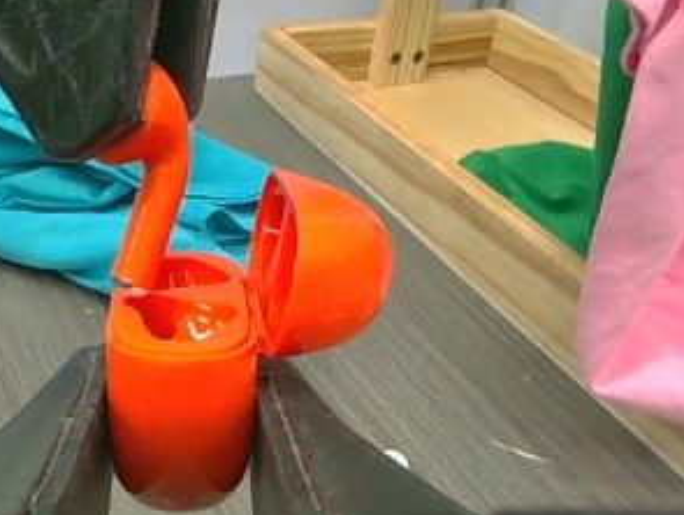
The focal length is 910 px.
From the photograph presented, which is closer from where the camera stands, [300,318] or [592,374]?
[300,318]

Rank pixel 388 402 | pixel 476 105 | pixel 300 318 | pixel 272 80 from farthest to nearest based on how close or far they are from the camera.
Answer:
1. pixel 476 105
2. pixel 272 80
3. pixel 388 402
4. pixel 300 318

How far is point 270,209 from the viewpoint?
5.27 inches

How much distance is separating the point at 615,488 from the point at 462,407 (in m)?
0.075

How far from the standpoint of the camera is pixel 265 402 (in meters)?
0.118

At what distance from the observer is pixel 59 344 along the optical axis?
436 millimetres

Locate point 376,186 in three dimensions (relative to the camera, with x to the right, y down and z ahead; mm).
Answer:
(21, -46, 602)

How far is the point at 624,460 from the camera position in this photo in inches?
17.36

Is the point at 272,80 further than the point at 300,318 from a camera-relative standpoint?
Yes

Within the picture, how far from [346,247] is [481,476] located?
318 millimetres

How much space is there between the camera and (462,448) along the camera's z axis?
427 millimetres

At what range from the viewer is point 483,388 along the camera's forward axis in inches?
18.37

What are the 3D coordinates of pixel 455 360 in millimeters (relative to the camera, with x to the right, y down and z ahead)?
(56, 53, 481)

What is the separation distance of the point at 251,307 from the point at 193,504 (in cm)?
2.8

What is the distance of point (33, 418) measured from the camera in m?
0.107

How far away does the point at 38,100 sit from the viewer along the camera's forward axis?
112 mm

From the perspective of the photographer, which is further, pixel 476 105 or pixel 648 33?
pixel 476 105

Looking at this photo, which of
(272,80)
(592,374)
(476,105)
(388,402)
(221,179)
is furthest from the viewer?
(476,105)

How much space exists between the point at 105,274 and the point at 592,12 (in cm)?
51.7

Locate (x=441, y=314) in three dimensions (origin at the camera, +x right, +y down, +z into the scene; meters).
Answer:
(0.053, 0.031, 0.512)

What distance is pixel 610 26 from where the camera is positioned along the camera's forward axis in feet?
1.358

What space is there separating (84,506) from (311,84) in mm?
567

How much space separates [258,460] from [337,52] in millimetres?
642
